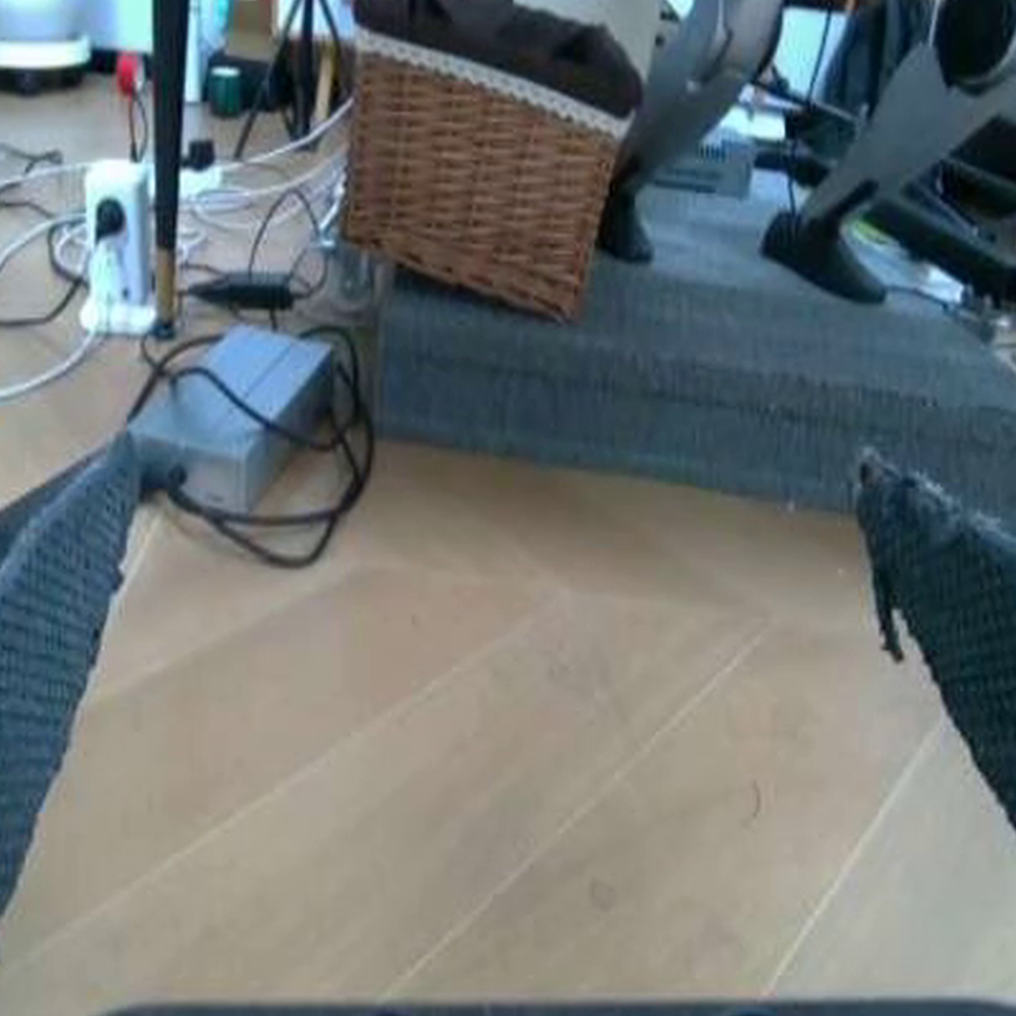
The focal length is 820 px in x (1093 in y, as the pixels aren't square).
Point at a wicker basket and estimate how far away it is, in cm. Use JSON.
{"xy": [476, 166], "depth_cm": 89.4}
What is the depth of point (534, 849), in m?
0.547
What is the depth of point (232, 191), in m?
1.643
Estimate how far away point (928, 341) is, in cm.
101.3
